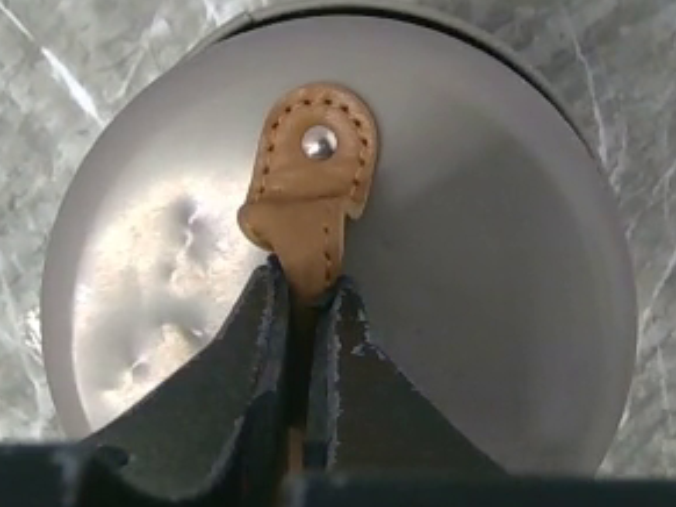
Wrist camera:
Give an estimate of the overall length of the tan strap @ column 305, row 194. Answer: 32 mm
Would you mind estimating how wide the tan strap @ column 305, row 194 is? Answer: 19 mm
Between the round grey lid @ column 486, row 256 and the tan strap @ column 305, row 194, what's the distance? Answer: 32 mm
